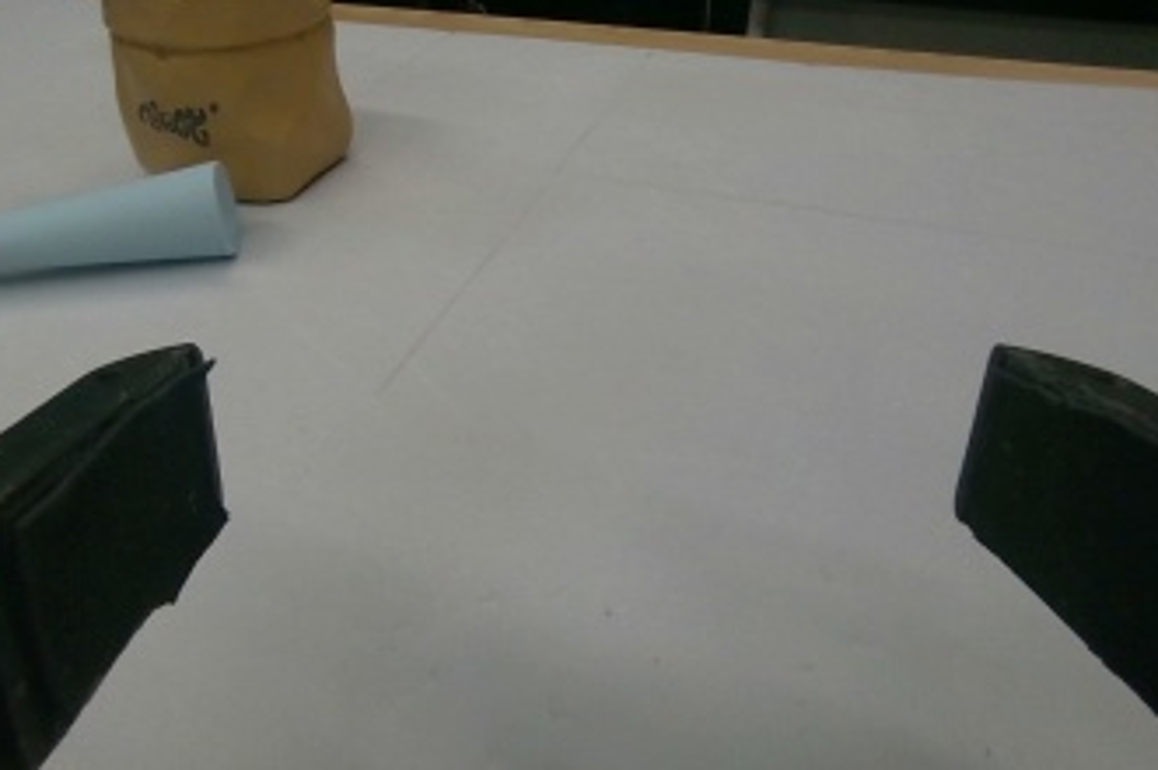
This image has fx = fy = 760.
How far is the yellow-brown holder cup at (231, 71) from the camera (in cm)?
26.9
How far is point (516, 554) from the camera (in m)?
0.160
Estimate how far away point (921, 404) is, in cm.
19.0
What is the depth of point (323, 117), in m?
0.284
